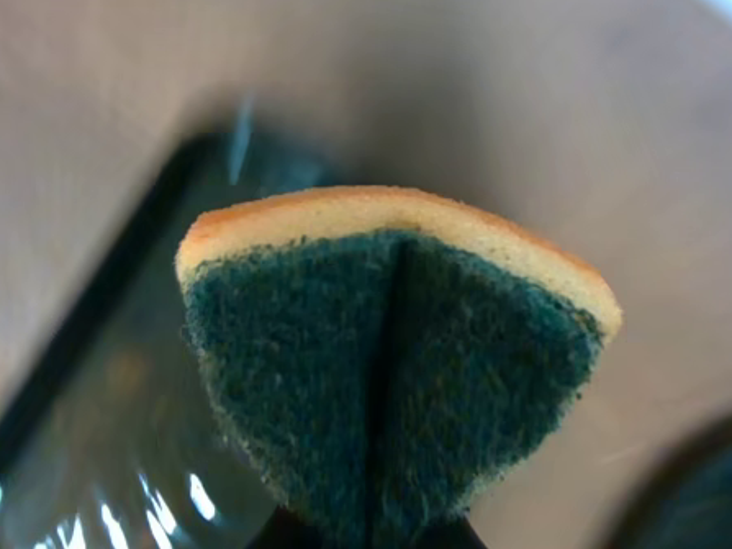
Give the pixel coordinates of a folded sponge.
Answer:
(397, 361)

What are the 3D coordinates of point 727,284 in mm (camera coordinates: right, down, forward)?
(247, 7, 359)

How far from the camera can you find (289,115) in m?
0.303

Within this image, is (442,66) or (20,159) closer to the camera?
(20,159)

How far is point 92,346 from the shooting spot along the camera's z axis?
251mm

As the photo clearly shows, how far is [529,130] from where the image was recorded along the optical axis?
0.342 metres

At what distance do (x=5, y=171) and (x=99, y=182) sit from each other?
43 mm

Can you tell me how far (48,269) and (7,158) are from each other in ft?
0.198

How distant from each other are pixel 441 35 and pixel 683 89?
0.618 ft

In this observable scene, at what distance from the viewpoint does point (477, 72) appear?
0.340 meters

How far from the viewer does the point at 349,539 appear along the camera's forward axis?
0.068 meters

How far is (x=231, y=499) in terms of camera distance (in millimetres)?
258

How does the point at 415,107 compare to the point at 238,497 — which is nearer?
the point at 238,497

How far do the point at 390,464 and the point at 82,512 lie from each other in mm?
231

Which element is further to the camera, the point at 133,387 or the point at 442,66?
the point at 442,66

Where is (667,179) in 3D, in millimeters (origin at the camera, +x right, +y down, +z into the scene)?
(207, -65, 362)

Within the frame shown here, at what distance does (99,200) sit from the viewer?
270mm

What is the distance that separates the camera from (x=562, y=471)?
305 millimetres
